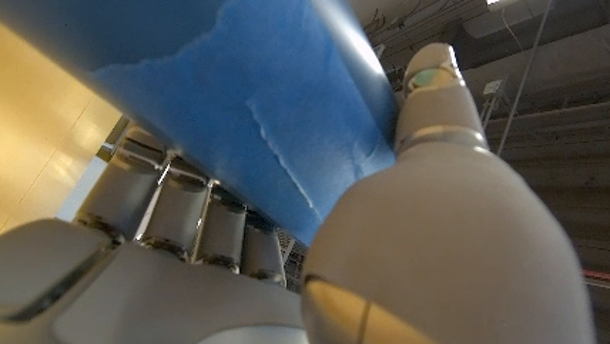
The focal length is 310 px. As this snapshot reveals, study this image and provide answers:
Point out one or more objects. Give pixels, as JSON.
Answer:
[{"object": "bottle", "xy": [207, 69]}]

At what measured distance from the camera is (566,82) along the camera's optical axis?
2.610 metres

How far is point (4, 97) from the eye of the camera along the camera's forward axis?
21.2 cm

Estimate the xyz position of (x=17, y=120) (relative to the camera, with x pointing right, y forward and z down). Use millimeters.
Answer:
(-257, 259, -42)

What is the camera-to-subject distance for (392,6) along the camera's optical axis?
195.10 inches

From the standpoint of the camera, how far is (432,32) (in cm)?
477.9

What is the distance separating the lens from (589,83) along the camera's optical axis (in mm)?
2603

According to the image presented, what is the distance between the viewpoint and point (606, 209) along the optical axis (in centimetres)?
280.8

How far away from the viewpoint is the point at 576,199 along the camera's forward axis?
2962mm

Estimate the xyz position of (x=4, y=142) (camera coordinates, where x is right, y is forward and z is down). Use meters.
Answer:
(-0.271, 0.259, -0.025)

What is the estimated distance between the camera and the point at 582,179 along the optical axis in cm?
298.7
